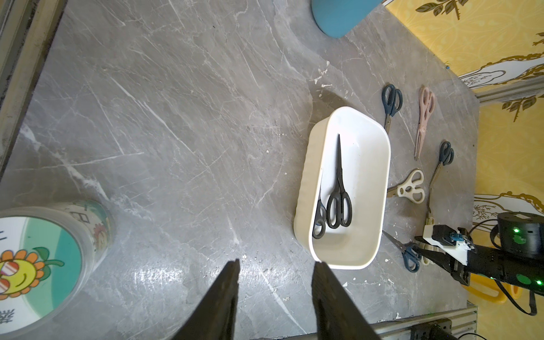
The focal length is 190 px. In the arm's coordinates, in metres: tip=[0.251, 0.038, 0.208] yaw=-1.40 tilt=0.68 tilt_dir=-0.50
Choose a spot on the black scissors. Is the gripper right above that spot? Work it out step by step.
Black scissors: pixel (339, 195)
Where the gripper would land: (211, 208)
Gap right in the picture ≈ 0.236 m
Gap up in the picture ≈ 0.008 m
Picture right, in the arm's axes = (cos(yaw), sin(yaw)) = (cos(-1.40), sin(-1.40)) = (0.170, -0.985)
Picture up, in the arm's axes = (-sin(yaw), cos(yaw)) = (0.985, 0.170)
Move = gap right × picture right + gap up × picture up = 0.236 × (0.170, -0.985) + 0.008 × (0.985, 0.170) = (0.048, -0.231) m
Target = tip + move = (0.251, 0.038) + (0.048, -0.231) = (0.299, -0.193) m
Length of the move = √(0.048² + (-0.231)²) = 0.236 m
Lined up (within 0.02 m)? 0.236 ≥ 0.02, so no
